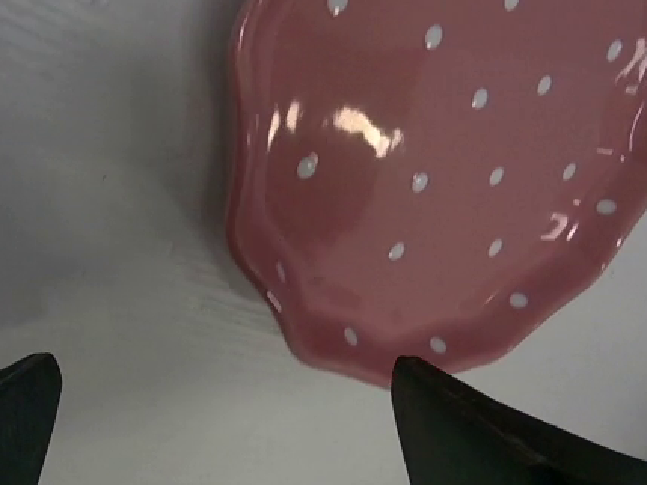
To get my fingers lined up with the plate at (465, 154), which way and how far do I move sideways?
right by 3.0 inches
Estimate the camera's range to the plate at (465, 154).
7.5 inches
